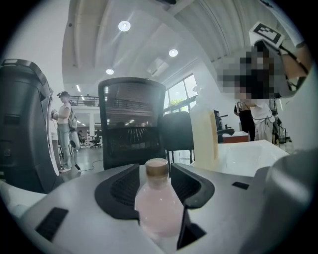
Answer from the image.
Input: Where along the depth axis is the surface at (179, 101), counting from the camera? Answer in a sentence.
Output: The distance from the camera to the surface at (179, 101) is 541.0 centimeters.
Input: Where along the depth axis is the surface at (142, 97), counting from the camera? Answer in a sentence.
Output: The distance from the camera to the surface at (142, 97) is 48.7 centimeters.
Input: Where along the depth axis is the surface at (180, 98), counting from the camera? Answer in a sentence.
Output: The distance from the camera to the surface at (180, 98) is 536.2 centimeters.
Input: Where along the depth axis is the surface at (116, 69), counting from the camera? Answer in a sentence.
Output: The distance from the camera to the surface at (116, 69) is 423.2 centimeters.
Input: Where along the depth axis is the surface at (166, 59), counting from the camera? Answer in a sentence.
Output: The distance from the camera to the surface at (166, 59) is 384.9 centimeters.
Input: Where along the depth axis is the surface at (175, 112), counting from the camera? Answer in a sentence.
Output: The distance from the camera to the surface at (175, 112) is 77.9 centimeters.
